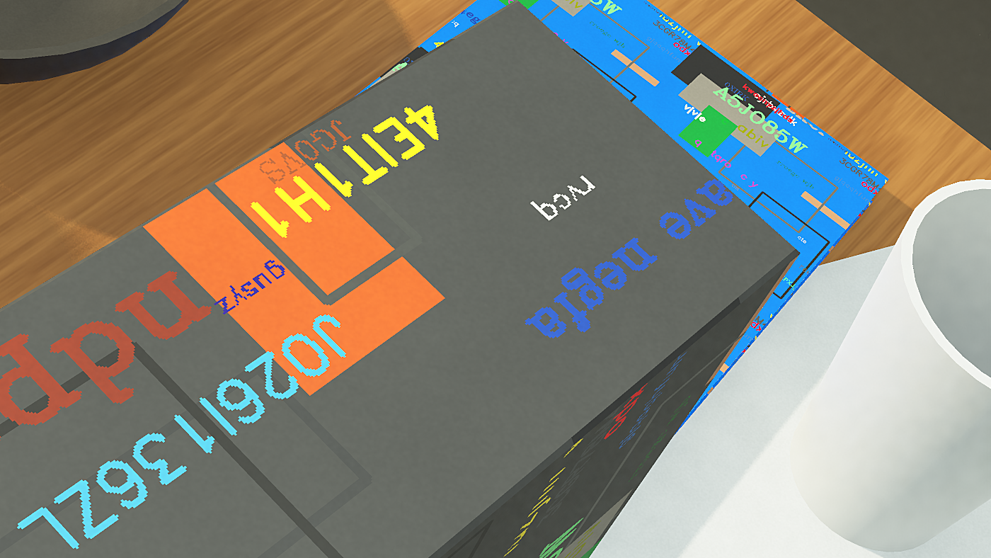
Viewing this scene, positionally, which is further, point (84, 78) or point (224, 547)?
point (84, 78)

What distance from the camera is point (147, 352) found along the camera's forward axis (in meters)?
0.219

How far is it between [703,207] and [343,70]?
296 mm

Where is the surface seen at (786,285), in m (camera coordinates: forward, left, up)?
(0.519, -0.086, -0.002)

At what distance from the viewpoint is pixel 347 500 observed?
0.214 meters

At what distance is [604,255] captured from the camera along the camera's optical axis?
9.75 inches

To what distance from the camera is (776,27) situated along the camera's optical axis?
604mm

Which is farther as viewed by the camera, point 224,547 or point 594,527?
point 594,527

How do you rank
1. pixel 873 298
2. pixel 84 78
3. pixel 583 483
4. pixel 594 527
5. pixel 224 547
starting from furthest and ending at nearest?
pixel 84 78, pixel 873 298, pixel 594 527, pixel 583 483, pixel 224 547

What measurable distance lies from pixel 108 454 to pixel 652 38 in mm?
381

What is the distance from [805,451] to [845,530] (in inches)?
0.96

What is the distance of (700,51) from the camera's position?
567 mm

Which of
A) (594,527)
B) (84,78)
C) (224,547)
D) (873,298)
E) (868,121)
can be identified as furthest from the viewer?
(868,121)

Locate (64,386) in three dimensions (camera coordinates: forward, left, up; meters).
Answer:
(0.213, 0.052, -0.013)

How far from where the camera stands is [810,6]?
2.061m

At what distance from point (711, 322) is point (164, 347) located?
7.7cm

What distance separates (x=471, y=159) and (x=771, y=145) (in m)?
0.314

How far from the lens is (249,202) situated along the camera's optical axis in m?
0.236

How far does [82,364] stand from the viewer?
0.215m

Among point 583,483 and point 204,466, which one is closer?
point 204,466

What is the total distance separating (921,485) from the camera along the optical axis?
1.482 ft

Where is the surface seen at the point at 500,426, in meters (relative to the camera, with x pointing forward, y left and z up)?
(0.226, -0.001, -0.019)

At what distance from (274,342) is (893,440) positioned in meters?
0.258
